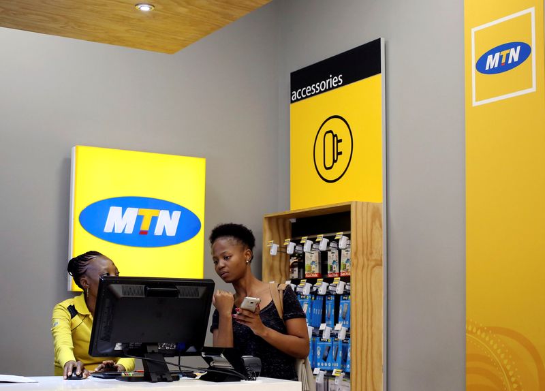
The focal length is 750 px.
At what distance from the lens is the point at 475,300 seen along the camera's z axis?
4492mm

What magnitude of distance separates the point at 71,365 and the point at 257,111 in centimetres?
379

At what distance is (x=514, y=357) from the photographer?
13.9 feet

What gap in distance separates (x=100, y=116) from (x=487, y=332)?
3227 millimetres

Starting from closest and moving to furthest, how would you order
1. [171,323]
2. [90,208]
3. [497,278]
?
[171,323]
[497,278]
[90,208]

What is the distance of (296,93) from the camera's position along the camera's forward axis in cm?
632

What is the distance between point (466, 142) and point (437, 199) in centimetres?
45

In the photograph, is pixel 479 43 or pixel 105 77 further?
pixel 105 77

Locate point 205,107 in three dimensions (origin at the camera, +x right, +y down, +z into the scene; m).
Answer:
(-0.56, -0.73, 6.25)

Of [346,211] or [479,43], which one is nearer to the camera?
[479,43]

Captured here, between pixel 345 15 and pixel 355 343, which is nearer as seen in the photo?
pixel 355 343

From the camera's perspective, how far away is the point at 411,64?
205 inches

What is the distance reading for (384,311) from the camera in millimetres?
5160

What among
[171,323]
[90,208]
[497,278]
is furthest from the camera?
[90,208]

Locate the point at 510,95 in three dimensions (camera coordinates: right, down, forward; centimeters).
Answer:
(140, -59, 438)

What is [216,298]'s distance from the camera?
3.56 meters

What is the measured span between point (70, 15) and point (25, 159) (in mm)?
1614

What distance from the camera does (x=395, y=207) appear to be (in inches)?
206

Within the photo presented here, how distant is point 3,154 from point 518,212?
137 inches

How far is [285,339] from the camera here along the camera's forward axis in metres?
3.54

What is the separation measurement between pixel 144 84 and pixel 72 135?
750 millimetres

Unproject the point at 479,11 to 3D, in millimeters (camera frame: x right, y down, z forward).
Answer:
(1290, -1146, 4645)

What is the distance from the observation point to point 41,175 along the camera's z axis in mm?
5414
